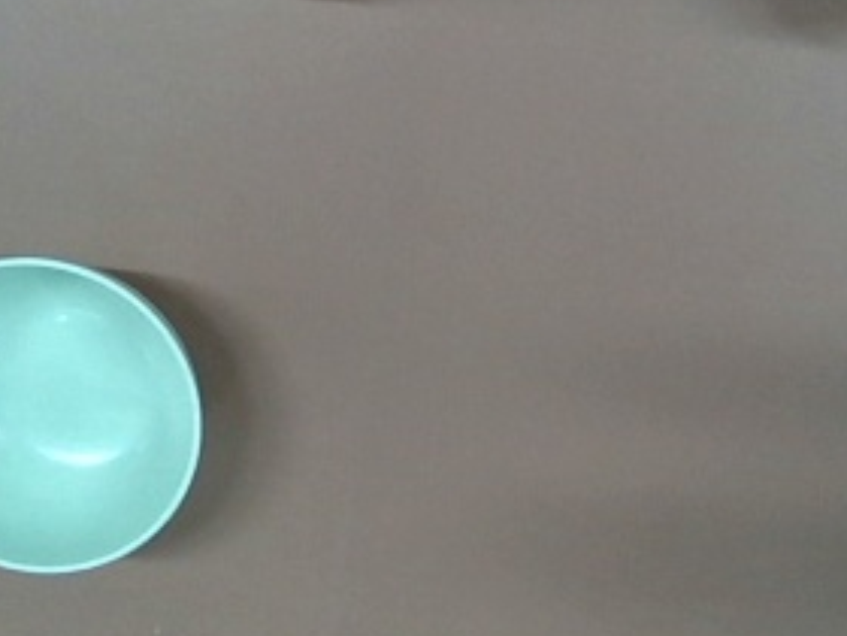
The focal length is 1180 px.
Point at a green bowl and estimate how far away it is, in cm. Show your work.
Position in the image: (37, 416)
Edges: (36, 258), (36, 573)
Apparent size = 573 - 258 = 315 px
Actual size ≈ 13.4 cm
Distance = focal length * actual size / apparent size = 1180 * 13.4 / 315 = 50.2 cm
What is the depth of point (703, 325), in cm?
52.8
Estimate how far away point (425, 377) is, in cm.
53.3
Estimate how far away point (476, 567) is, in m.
0.550
